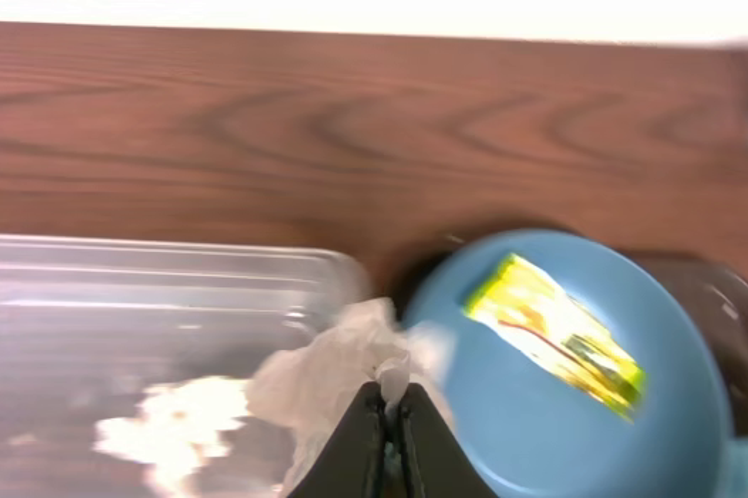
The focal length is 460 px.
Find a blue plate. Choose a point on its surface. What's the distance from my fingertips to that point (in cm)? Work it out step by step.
Where the fingertips would meet: pixel (383, 406), depth ≈ 9.5 cm
Blue plate: pixel (552, 447), depth ≈ 30.1 cm
Forward = object depth - fingertip depth = 30.1 - 9.5 = 20.6 cm
Right of the fingertips ≈ 10.9 cm
Down from the fingertips ≈ 10.0 cm
Straight-line distance = √(forward² + right² + down²) = √(20.6² + 10.9² + 10.0²) = 25.4 cm
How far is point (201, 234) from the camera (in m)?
0.327
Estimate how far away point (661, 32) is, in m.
0.444
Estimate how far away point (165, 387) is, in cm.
28.4
